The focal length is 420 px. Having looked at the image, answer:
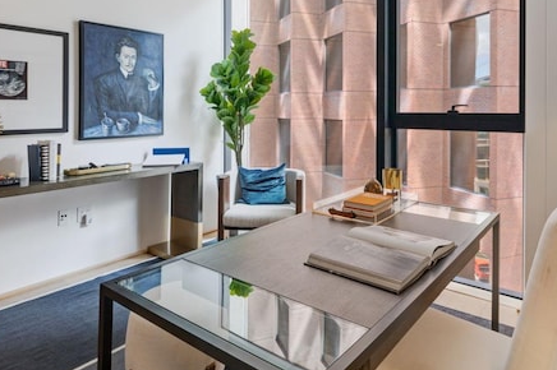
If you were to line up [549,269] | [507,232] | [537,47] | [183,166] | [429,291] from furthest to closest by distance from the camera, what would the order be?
[183,166], [507,232], [537,47], [429,291], [549,269]

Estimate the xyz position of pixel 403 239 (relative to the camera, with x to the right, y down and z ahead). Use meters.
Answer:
(0.44, 0.19, 1.47)

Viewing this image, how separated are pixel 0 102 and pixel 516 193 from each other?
3.44 metres

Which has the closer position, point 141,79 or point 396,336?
point 396,336

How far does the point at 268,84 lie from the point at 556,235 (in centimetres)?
309

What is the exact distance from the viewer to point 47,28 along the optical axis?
290 cm

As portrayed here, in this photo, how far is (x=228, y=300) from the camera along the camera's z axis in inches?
47.7

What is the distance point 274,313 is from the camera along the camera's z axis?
1116mm

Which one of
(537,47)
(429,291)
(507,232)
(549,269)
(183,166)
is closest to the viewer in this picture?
(549,269)

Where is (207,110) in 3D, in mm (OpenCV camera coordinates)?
(-692, -738, 4092)

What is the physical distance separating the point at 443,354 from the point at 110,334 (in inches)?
41.9

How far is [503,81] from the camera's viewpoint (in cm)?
272

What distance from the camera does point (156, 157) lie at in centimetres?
349

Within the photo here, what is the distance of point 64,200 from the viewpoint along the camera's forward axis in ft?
10.3

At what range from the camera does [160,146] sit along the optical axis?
3.72m

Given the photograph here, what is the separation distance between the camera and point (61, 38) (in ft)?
9.74

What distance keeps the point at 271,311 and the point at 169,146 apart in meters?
2.91

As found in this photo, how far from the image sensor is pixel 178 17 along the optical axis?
147 inches

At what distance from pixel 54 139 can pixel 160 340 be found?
2.03 meters

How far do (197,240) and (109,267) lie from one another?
710 millimetres

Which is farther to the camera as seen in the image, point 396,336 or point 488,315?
point 488,315

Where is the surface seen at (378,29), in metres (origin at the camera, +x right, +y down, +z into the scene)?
(0.79, -1.22, 3.20)

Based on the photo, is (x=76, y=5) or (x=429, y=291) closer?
(x=429, y=291)
